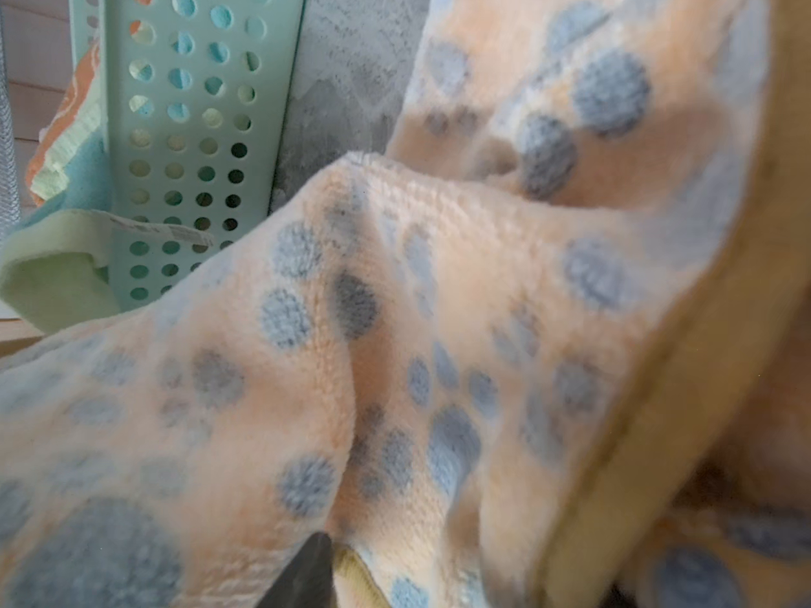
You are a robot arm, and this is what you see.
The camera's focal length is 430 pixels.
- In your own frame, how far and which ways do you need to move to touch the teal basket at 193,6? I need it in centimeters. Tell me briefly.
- It's 11.0 cm to the left, 11.2 cm up and 16.5 cm forward.
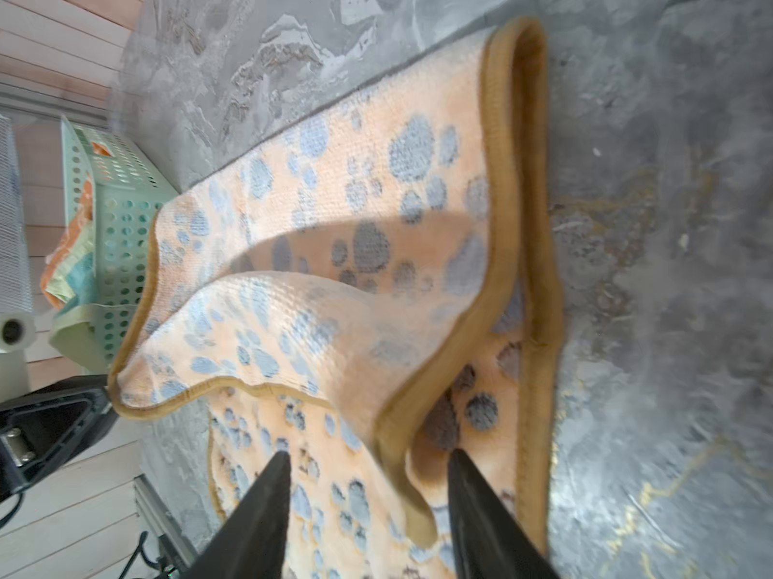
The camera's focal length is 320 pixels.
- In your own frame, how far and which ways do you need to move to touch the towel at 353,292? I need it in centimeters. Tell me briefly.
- It's 0.6 cm to the left, 1.3 cm up and 7.7 cm forward.
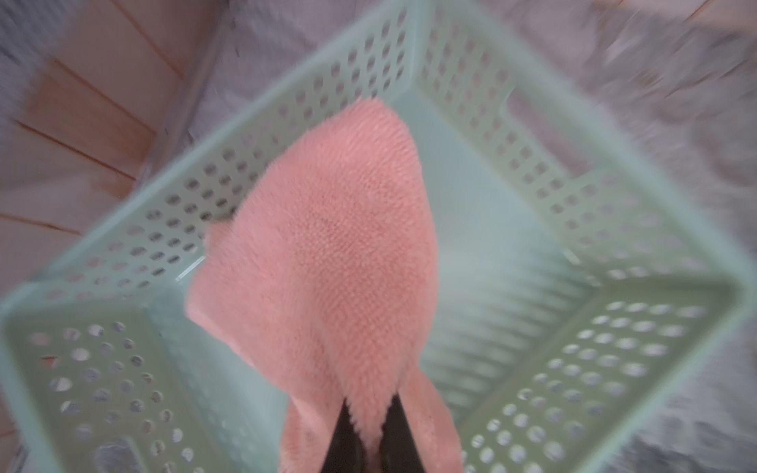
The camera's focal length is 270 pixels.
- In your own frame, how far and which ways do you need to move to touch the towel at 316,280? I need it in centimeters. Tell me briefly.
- It's 2.1 cm to the left, 2.8 cm up and 2.8 cm forward.
